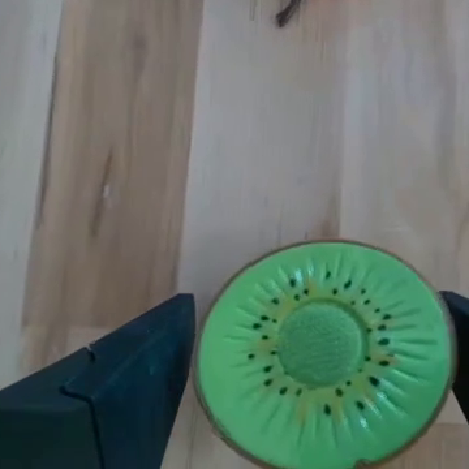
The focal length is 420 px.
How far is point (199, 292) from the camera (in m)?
0.12
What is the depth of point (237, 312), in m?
0.08
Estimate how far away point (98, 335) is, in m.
0.12
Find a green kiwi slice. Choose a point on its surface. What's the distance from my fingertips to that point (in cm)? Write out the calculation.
Where the fingertips would meet: pixel (321, 306), depth ≈ 10.9 cm
Green kiwi slice: pixel (326, 353), depth ≈ 7.8 cm
Forward = object depth - fingertip depth = 7.8 - 10.9 = -3.1 cm
Right of the fingertips ≈ -0.2 cm
Down from the fingertips ≈ 0.3 cm
Total distance = √(forward² + right² + down²) = √((-3.1)² + (-0.2)² + 0.3²) = 3.1 cm
